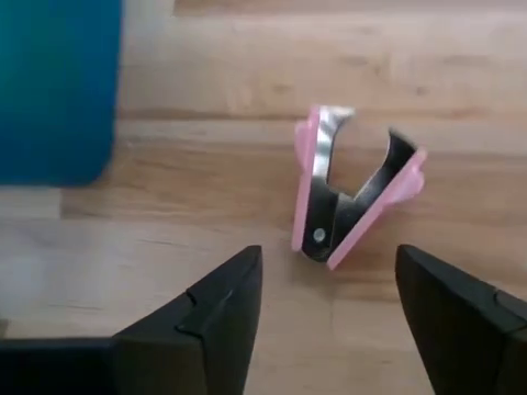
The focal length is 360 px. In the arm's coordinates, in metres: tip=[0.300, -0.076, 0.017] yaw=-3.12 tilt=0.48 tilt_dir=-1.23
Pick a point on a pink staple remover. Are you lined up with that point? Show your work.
Pink staple remover: at (358, 200)
Spot straight below the gripper: (340, 254)
Gap right in the picture ≈ 0.006 m
Gap up in the picture ≈ 0.021 m
Picture right, in the arm's axes = (cos(yaw), sin(yaw)) = (cos(-3.12), sin(-3.12)) = (-1.000, -0.022)
Picture up, in the arm's axes = (-sin(yaw), cos(yaw)) = (0.022, -1.000)
Move = gap right × picture right + gap up × picture up = 0.006 × (-1.000, -0.022) + 0.021 × (0.022, -1.000) = (-0.006, -0.021) m
New position = tip + move = (0.300, -0.076) + (-0.006, -0.021) = (0.294, -0.097) m
Length of the move = √((-0.006)² + (-0.021)²) = 0.022 m
Lined up (within 0.02 m)? 0.022 ≥ 0.02, so no
